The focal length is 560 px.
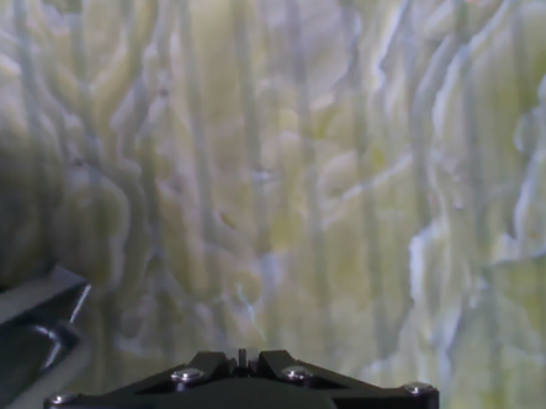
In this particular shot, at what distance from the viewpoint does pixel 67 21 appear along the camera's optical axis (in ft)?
1.310

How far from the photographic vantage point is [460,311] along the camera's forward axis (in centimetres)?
41.0

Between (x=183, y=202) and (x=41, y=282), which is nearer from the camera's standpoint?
(x=41, y=282)

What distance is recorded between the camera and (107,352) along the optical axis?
0.405m

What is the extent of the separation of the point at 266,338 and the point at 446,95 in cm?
21.9

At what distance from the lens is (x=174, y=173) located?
403 mm

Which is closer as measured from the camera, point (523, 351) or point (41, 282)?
point (41, 282)

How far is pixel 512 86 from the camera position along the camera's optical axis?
1.334ft

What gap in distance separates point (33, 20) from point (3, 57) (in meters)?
0.035

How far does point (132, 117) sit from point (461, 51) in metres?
0.241

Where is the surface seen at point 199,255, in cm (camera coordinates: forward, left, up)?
(40.5, 5.4, -3.7)

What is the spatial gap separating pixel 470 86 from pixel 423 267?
134 mm

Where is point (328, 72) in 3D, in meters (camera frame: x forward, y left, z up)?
(0.404, -0.040, 0.096)

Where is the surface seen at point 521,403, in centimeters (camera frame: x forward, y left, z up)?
(41.2, -18.0, -14.4)

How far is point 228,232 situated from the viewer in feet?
1.330

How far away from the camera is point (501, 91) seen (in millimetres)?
407

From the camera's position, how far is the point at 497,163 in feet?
1.338

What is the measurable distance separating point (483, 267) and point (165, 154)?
0.803ft

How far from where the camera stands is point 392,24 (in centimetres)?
40.4

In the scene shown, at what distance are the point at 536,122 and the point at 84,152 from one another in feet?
1.072
